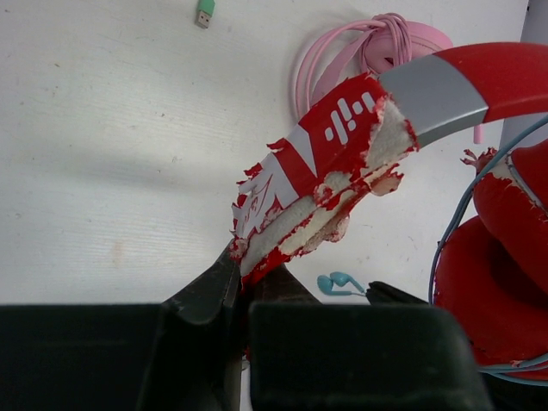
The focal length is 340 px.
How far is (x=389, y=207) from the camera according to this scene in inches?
21.03

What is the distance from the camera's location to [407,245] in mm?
573

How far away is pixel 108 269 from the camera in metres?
0.327

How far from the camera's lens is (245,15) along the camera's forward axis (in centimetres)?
36.5

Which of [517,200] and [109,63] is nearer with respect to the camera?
[517,200]

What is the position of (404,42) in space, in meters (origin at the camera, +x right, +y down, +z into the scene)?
(0.147, -0.184, 0.382)

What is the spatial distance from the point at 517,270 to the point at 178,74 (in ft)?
1.047

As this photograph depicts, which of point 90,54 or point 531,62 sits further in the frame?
point 90,54

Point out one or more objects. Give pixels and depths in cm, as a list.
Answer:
- headband (330, 145): 7.5 cm

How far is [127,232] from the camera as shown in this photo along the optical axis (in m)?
0.331

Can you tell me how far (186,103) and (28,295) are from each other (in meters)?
0.231

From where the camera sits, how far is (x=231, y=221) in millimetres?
391

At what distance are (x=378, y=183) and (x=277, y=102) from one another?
1.138 ft

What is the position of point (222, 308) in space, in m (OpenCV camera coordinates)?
(-0.011, 0.023, 0.075)

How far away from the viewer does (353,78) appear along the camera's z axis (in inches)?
3.07

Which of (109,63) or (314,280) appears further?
(314,280)

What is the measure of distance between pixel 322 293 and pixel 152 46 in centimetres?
37.2

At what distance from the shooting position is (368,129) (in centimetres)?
6.9
